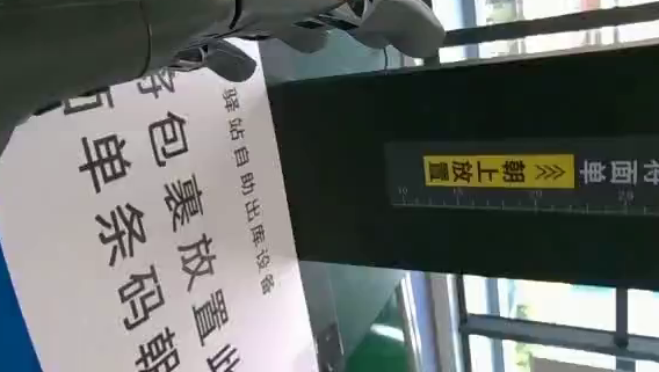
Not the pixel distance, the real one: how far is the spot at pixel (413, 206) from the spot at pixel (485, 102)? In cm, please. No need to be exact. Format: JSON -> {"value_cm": 8}
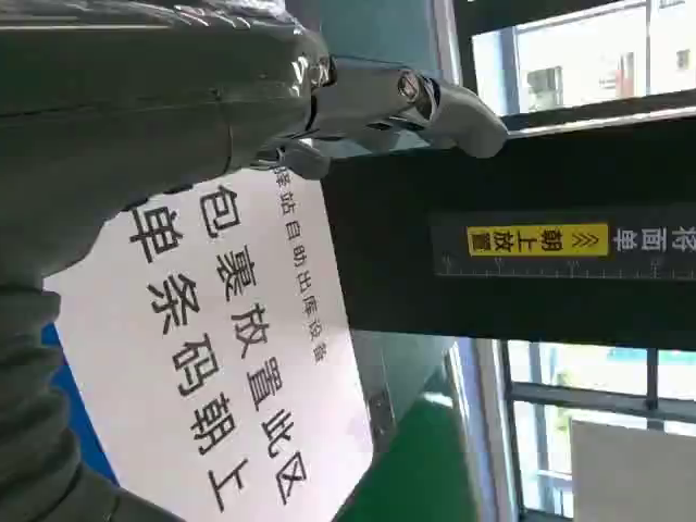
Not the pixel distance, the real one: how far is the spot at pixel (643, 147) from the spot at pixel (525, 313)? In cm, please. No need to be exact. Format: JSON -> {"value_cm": 12}
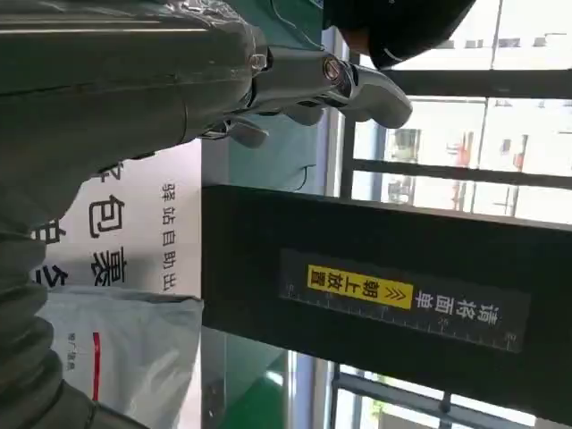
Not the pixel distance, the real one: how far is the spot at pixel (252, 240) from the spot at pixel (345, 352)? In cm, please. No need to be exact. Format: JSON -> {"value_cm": 12}
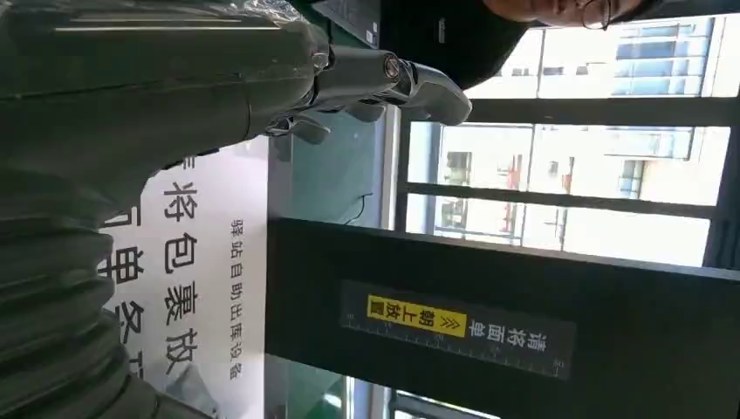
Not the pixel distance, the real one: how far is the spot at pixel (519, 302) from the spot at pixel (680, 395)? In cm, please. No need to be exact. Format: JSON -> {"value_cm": 12}
